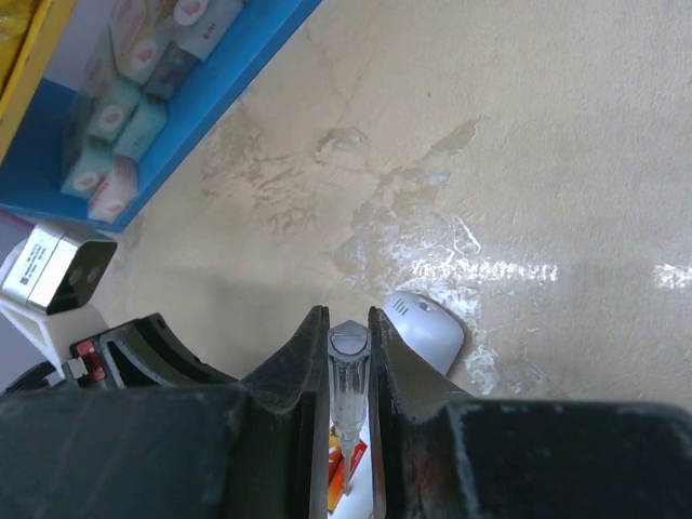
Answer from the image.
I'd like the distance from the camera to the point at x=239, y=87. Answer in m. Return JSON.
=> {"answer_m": 0.368}
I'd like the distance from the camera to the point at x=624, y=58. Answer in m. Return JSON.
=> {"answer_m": 0.177}
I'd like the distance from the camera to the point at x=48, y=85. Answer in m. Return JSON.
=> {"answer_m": 0.517}
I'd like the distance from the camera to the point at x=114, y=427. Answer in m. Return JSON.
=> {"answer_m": 0.033}
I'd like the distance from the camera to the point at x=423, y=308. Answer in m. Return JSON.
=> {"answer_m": 0.212}
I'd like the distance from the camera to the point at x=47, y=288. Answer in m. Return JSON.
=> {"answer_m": 0.197}
